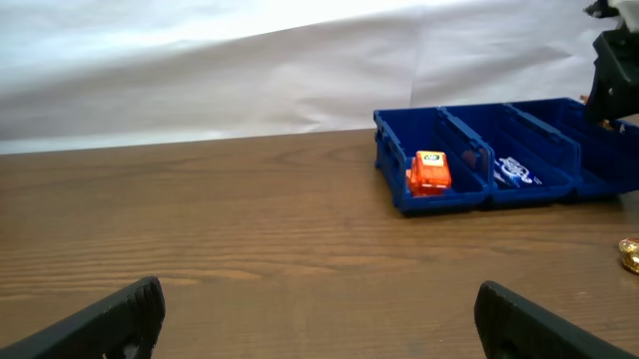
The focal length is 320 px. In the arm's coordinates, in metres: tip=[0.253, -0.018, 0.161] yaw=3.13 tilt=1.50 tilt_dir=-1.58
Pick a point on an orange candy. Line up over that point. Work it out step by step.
Orange candy: pixel (429, 179)
Spot straight below the gripper: below the picture
Offset right in the picture ≈ 0.118 m
Offset up in the picture ≈ 0.279 m
Picture right, in the arm's axes = (cos(yaw), sin(yaw)) = (cos(3.13), sin(3.13)) = (-1.000, 0.012)
Picture up, in the arm's axes = (-sin(yaw), cos(yaw)) = (-0.012, -1.000)
Move = offset right × picture right + offset up × picture up = 0.118 × (-1.000, 0.012) + 0.279 × (-0.012, -1.000) = (-0.121, -0.278) m
New position = tip + move = (0.253, -0.018) + (-0.121, -0.278) = (0.132, -0.296) m
Distance to move = √((-0.121)² + (-0.278)²) = 0.303 m
Lined up before moving (within 0.02 m)? 0.303 ≥ 0.02, so no
